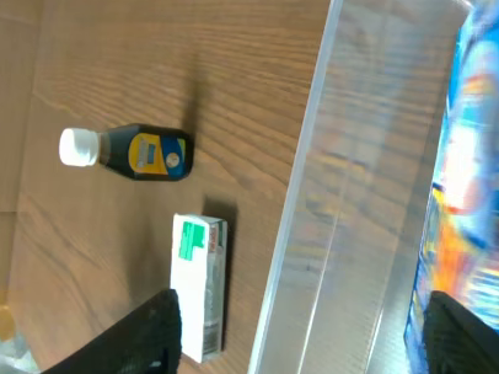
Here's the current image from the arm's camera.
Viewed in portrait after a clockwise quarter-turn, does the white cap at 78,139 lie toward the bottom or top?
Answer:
Top
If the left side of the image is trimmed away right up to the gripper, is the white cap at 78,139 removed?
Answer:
Yes
